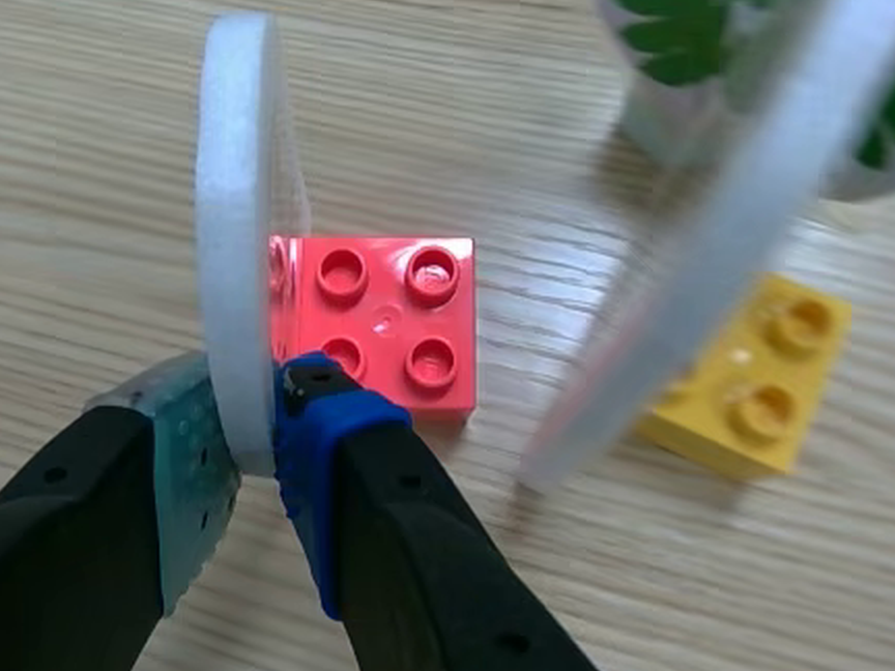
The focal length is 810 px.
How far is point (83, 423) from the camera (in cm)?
10.0
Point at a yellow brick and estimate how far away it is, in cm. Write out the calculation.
Location: (742, 406)
Opposite edges: (707, 465), (785, 280)
Span in pixels = √((785 − 707)² + (465 − 280)²) = 201 px
Real span ≈ 3.5 cm
Depth = focal length × real span ÷ span in pixels = 810 × 3.5 ÷ 201 = 14.1 cm
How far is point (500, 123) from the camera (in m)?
0.176
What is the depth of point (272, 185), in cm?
9.7
